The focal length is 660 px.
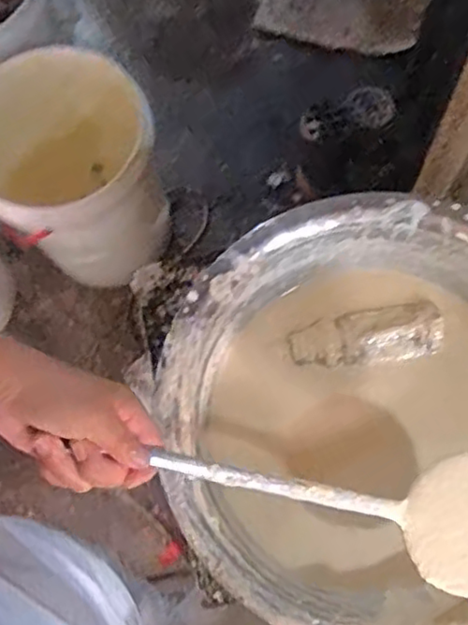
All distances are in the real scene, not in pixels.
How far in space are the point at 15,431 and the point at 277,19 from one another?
1.19m

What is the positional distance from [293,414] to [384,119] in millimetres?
794

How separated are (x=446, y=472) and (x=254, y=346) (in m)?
0.25

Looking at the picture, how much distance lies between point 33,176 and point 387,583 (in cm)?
96.5

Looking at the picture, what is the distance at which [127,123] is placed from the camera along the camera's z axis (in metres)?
1.22

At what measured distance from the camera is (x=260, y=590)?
544mm

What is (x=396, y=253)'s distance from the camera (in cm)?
69.9

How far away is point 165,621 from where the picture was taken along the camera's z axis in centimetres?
106.9

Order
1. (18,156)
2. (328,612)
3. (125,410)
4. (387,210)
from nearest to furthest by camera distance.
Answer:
(125,410) < (328,612) < (387,210) < (18,156)

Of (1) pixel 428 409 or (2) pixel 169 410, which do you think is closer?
(2) pixel 169 410

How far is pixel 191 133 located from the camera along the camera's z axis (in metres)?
1.37

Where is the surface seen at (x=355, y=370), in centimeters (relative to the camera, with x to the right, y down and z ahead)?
(12.9, 6.2, 69.0)

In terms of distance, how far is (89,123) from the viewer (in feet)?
3.95

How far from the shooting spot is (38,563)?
0.41 m

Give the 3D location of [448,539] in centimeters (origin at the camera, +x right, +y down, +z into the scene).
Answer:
(17.7, 18.7, 52.0)

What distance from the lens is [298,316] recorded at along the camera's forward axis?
0.71m

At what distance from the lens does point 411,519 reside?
1.731ft

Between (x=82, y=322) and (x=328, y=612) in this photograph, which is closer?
(x=328, y=612)

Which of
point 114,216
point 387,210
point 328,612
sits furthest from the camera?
point 114,216

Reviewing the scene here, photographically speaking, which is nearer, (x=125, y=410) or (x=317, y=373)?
(x=125, y=410)

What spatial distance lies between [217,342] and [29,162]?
715 mm

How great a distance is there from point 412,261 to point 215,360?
0.23 m

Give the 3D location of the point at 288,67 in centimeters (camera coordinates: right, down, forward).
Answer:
(11.4, -50.0, 138.4)
